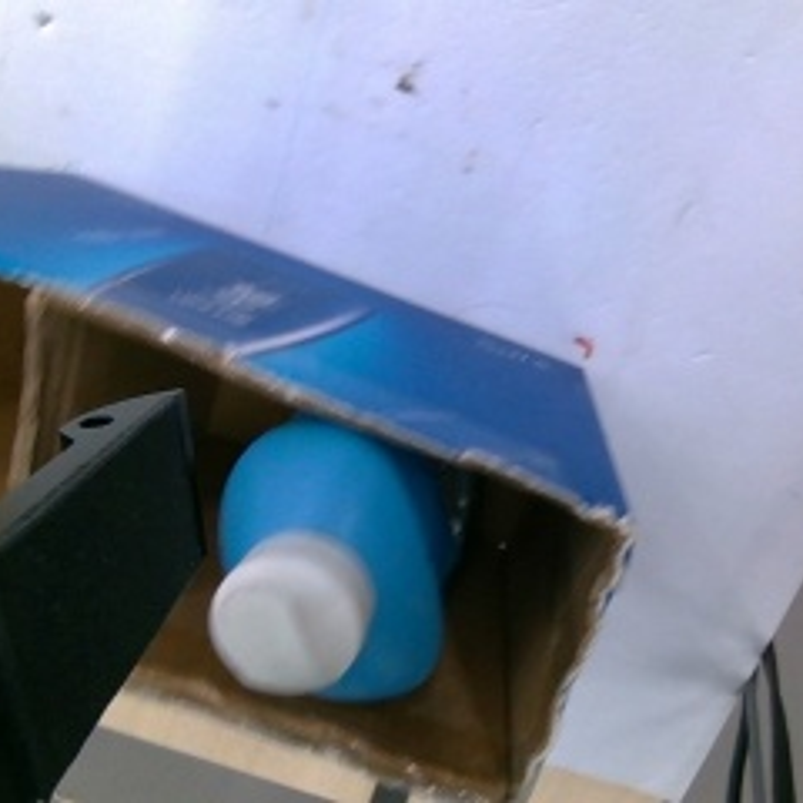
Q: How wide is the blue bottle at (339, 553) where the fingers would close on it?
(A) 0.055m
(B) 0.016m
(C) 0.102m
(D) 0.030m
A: (A)
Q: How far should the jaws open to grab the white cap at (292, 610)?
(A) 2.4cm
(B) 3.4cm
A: (B)
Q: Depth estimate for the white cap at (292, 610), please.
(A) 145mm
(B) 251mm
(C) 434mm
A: (A)
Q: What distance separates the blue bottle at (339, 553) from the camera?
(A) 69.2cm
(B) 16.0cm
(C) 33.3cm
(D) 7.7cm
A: (B)
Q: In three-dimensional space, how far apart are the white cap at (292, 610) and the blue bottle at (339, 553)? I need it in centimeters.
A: 1.8cm
